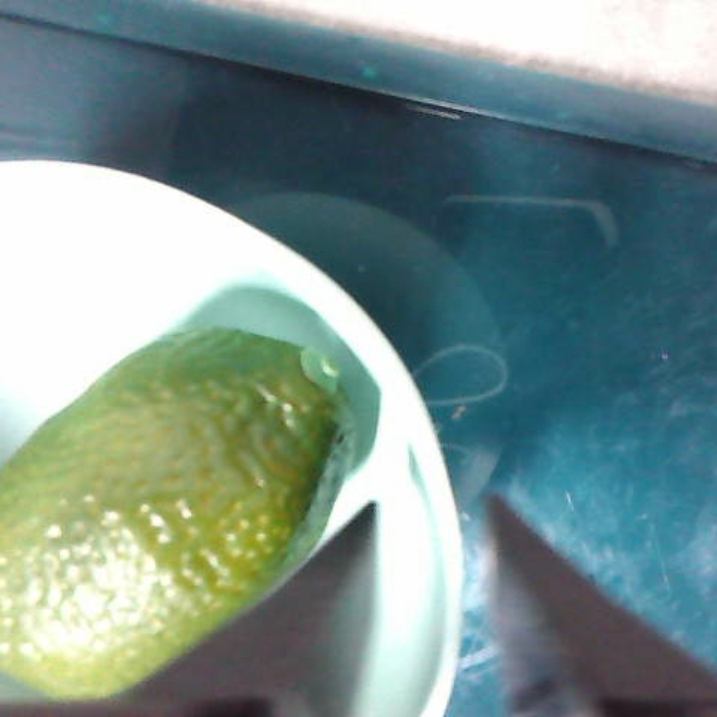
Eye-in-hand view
**Question:** My camera shows the avocado; should I move up or down in this frame to point straight at it?
**Answer:** up

**Question:** how far left-right is the avocado relative to the hand
[cm]
**Answer:** 4.2 to the left

